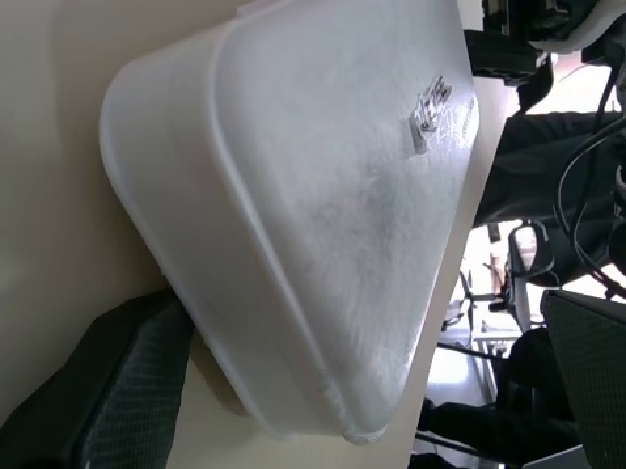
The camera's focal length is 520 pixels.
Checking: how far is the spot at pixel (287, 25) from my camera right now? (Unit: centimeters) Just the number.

8.5

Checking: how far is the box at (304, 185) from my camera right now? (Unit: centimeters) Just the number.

8.0

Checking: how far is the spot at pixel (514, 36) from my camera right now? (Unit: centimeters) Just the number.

28.3

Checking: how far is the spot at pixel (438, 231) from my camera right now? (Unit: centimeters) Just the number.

15.2

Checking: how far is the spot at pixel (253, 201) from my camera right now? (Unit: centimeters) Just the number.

7.1

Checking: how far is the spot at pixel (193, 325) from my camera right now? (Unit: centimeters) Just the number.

9.1

